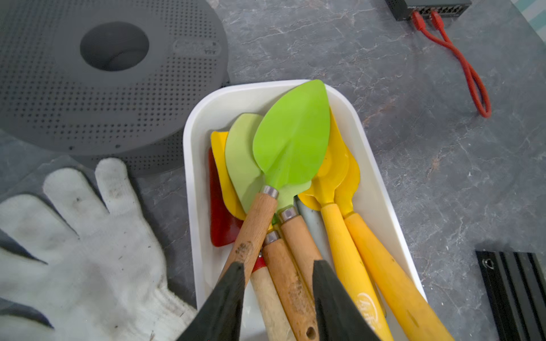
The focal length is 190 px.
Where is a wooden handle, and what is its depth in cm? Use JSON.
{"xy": [421, 324], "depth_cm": 13.1}
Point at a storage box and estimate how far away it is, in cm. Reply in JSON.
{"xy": [215, 112], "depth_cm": 17.3}
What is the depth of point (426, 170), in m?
0.263
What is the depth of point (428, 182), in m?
0.257
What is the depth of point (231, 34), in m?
0.280
